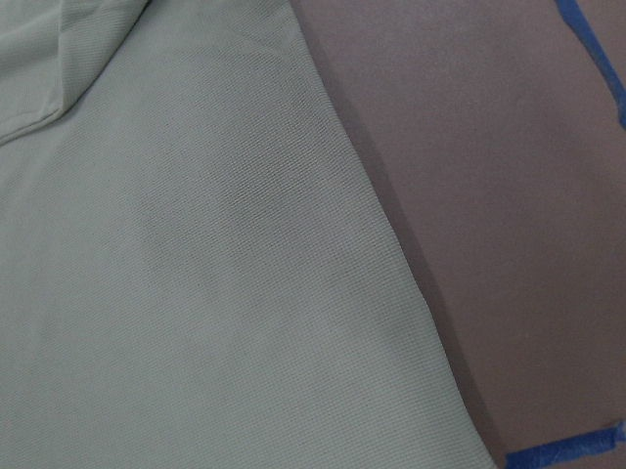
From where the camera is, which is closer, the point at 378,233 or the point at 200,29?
the point at 378,233

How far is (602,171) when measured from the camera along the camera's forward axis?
231 millimetres

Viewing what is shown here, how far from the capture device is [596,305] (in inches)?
8.80

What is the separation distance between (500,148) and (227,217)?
6.55 inches

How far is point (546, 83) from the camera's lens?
244 millimetres

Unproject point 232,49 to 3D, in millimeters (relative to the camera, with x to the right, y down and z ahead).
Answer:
(-55, -123, 302)

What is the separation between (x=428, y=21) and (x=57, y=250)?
29.5cm

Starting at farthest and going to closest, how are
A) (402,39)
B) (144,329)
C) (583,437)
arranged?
(144,329), (402,39), (583,437)

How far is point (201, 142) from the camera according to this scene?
30.0 centimetres

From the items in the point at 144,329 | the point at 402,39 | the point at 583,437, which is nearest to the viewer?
the point at 583,437

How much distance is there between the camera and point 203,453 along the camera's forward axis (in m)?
0.27

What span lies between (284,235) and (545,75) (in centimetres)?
17.1

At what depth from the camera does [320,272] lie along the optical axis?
0.26m

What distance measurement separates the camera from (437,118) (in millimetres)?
259

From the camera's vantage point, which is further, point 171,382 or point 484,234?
point 171,382

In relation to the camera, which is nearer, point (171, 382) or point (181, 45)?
point (171, 382)

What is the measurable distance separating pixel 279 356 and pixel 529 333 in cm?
13.7

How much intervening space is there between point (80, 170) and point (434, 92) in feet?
0.82

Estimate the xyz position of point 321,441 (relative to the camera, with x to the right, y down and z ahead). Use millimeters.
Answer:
(4, 116, 252)

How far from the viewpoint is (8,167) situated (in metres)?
0.35

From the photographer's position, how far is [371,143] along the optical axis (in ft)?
0.88

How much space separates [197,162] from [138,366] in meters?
0.14

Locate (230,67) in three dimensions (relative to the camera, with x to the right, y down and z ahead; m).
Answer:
(-0.056, -0.110, 0.301)
